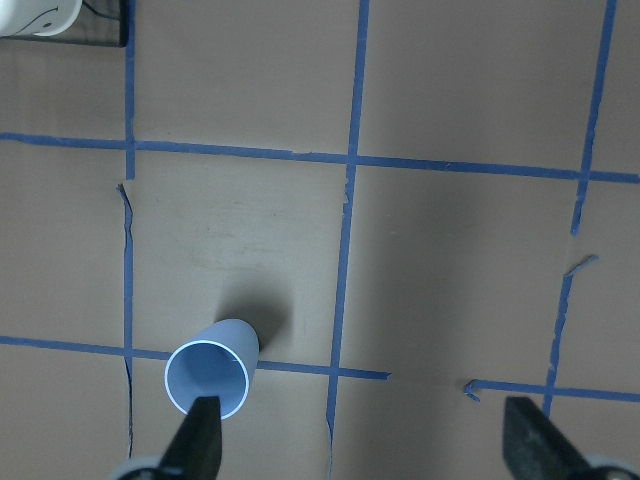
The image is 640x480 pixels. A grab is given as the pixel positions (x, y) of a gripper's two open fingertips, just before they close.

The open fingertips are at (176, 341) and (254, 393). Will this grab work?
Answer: Yes

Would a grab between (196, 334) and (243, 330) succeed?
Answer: No

